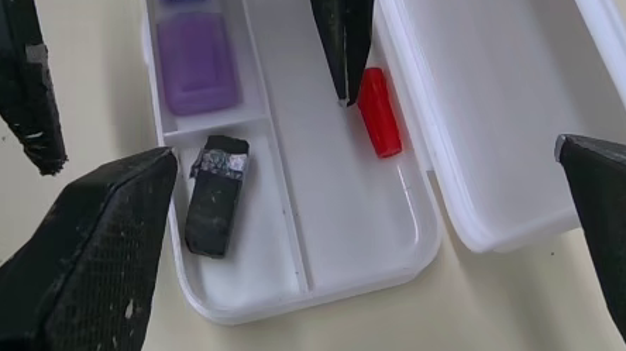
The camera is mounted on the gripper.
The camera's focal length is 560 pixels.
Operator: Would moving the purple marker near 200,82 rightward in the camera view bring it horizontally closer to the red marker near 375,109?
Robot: yes
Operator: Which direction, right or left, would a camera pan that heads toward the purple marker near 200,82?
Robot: left
